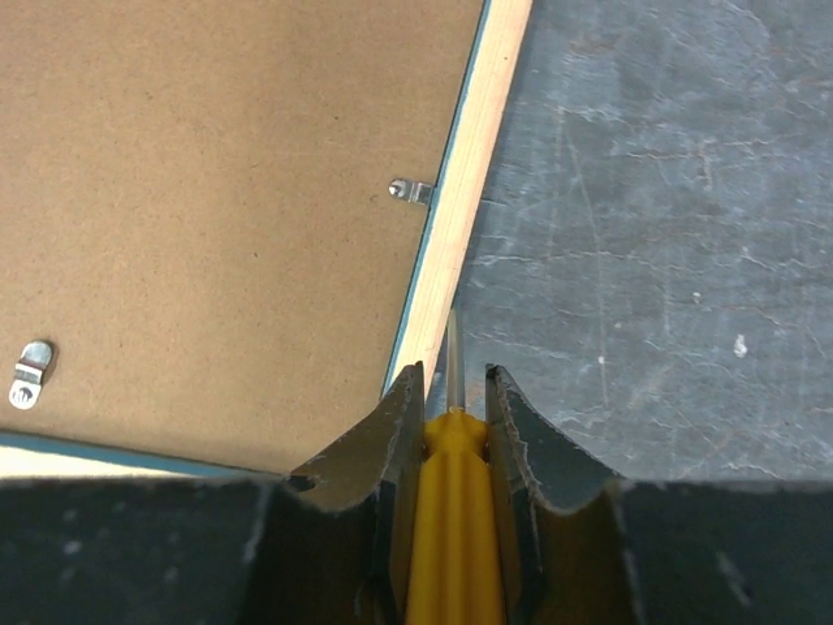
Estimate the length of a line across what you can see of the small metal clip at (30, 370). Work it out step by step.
True span ≈ 2.4 cm
Edge pixels: (18, 408), (40, 341)
Apparent span = √((40 − 18)² + (408 − 341)²) = 71 px
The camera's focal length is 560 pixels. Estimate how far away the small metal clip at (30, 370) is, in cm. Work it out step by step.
Depth = focal length × true span / apparent span = 560 × 2.4 / 71 = 18.9 cm
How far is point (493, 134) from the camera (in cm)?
21.5
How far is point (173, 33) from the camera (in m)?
0.184
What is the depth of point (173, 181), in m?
0.189
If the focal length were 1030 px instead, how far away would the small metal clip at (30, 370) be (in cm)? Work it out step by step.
Depth = focal length × true span / apparent span = 1030 × 2.4 / 71 = 34.8 cm
